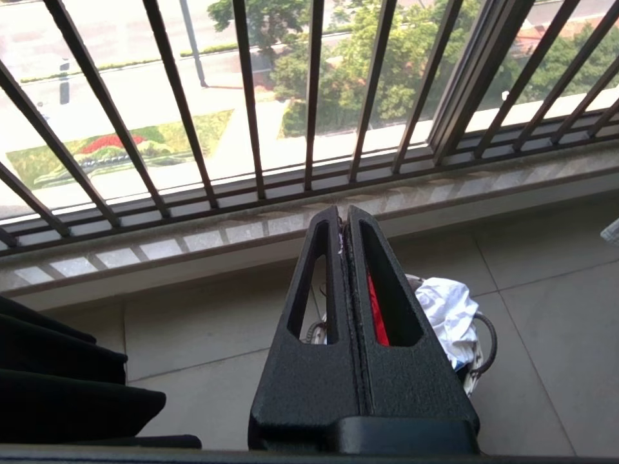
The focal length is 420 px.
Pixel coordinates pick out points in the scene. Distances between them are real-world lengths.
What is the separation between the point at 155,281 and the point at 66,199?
35.4 cm

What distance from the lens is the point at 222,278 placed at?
142.4 cm

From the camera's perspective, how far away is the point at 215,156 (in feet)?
3.705

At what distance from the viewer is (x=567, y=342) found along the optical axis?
1370 millimetres

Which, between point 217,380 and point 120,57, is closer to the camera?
point 120,57

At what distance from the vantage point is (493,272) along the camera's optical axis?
4.821ft

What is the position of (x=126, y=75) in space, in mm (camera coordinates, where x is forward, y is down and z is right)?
(855, -322, -378)

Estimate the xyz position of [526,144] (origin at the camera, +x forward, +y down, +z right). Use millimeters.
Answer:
(1360, -283, 703)

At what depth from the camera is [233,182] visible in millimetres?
1233

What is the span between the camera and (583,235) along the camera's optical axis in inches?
61.14

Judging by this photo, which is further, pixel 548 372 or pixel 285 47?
pixel 548 372

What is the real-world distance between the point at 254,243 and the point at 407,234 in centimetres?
56.5

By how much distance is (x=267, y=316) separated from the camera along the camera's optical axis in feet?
4.538

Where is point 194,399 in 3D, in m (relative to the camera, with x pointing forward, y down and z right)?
(1.274, 0.517, -0.356)

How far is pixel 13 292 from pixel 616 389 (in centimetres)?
181.5

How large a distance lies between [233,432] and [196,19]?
3.617 ft

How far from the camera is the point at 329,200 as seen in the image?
126.1 centimetres

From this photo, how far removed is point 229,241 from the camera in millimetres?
1203

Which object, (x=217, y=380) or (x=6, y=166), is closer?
(x=6, y=166)

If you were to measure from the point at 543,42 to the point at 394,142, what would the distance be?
0.463 meters

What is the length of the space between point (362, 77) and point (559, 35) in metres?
0.552
